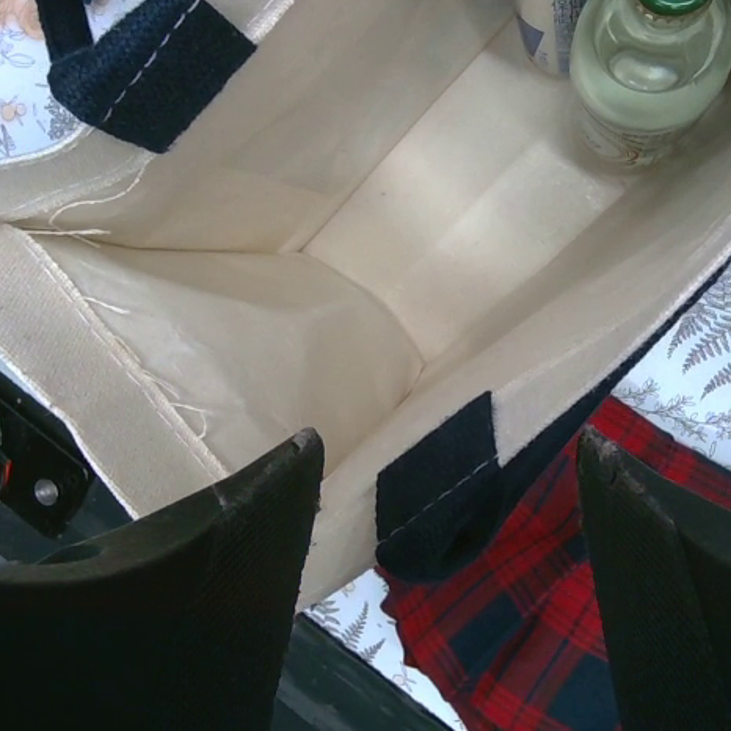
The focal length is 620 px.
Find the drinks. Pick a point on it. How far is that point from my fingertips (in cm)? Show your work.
Where the fingertips would meet: at (446, 440), depth ≈ 14.9 cm
Drinks: at (653, 47), depth ≈ 21.3 cm
Forward = object depth - fingertip depth = 21.3 - 14.9 = 6.4 cm
Right of the fingertips ≈ 7.1 cm
Down from the fingertips ≈ -12.9 cm
Distance = √(forward² + right² + down²) = √(6.4² + 7.1² + (-12.9)²) = 16.1 cm
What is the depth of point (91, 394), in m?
0.153
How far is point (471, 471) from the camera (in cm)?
12.0
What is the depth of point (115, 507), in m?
0.450
